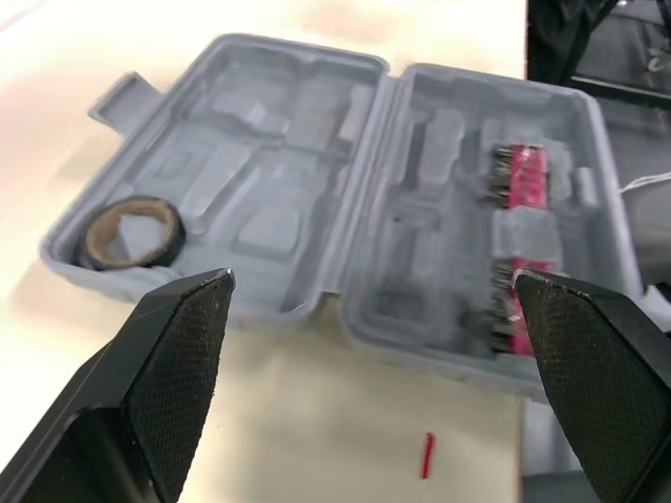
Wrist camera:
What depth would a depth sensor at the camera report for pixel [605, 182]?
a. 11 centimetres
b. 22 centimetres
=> b
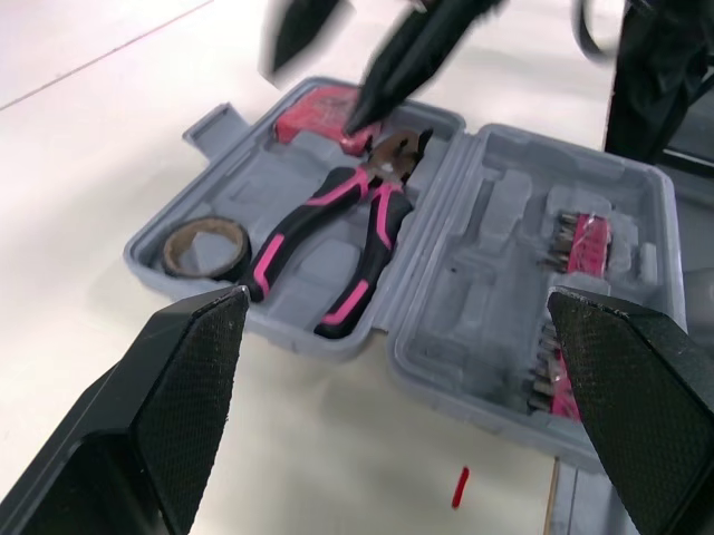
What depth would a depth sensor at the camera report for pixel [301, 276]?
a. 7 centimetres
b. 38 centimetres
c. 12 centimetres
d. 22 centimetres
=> d
